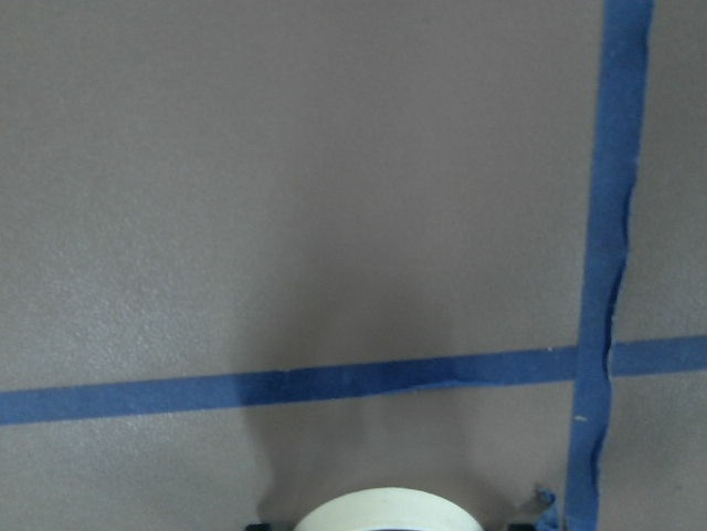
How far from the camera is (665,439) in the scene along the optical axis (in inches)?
6.08

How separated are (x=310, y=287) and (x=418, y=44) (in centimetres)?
6.6

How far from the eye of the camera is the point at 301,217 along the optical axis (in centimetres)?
13.3

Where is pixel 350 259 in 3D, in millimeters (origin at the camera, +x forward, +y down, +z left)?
(137, -2, 1)

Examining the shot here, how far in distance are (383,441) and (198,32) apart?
0.120m

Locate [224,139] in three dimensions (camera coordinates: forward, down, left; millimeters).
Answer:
(127, -32, 32)

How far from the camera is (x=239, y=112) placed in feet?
0.408

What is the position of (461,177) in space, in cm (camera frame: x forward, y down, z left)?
(13.0, -2.3, -2.7)

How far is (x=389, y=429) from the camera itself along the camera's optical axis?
0.499ft

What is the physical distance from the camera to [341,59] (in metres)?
0.119

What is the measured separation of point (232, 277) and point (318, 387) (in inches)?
1.58

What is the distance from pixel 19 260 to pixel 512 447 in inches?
5.87

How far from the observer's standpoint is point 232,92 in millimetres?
123

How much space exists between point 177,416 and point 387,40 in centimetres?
11.7

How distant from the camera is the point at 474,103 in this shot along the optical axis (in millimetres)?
124

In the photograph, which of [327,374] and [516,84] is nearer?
[516,84]

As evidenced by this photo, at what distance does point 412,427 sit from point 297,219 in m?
0.070

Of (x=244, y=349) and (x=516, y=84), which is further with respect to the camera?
(x=244, y=349)

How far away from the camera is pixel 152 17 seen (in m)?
0.117

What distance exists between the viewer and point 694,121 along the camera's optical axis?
0.415 feet
